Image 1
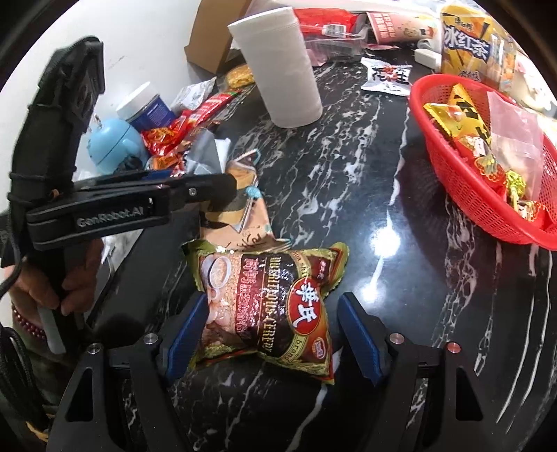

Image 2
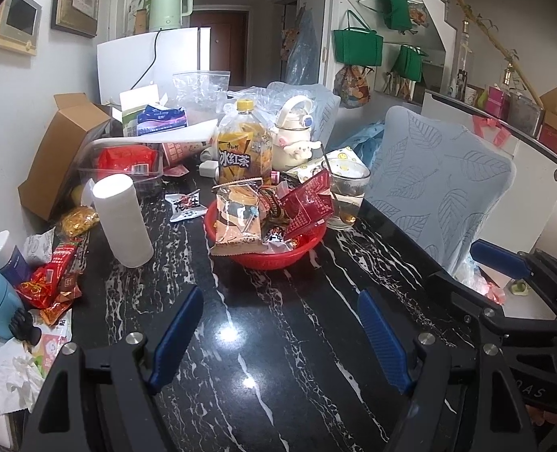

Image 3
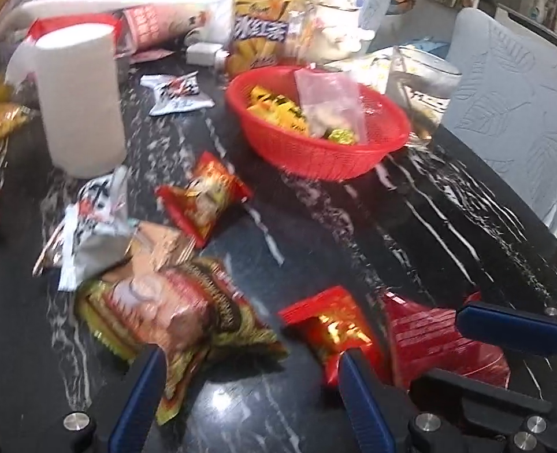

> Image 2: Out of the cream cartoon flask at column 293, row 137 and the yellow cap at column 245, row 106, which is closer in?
the yellow cap
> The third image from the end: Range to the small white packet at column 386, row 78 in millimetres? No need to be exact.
188 mm
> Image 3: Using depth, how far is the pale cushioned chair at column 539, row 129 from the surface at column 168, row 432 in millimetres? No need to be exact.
751 mm
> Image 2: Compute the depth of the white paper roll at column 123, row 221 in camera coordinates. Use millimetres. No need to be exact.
291 mm
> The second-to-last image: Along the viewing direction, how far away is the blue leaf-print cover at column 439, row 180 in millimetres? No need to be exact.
571 mm
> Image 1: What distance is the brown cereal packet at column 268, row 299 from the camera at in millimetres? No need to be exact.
94 mm
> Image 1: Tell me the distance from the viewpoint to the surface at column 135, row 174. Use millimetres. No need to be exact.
147 mm
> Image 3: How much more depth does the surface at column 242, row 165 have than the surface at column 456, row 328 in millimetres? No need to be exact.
180 mm
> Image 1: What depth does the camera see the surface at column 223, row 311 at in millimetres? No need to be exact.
95 mm
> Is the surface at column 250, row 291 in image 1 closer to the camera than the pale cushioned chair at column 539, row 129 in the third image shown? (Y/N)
Y
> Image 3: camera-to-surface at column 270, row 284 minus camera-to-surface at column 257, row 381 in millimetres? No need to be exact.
51 mm
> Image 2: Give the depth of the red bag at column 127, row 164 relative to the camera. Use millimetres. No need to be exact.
461 mm
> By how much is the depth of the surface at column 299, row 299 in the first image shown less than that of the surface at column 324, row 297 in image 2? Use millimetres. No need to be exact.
227 mm
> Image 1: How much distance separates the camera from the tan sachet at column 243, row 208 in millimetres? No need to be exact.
151 mm
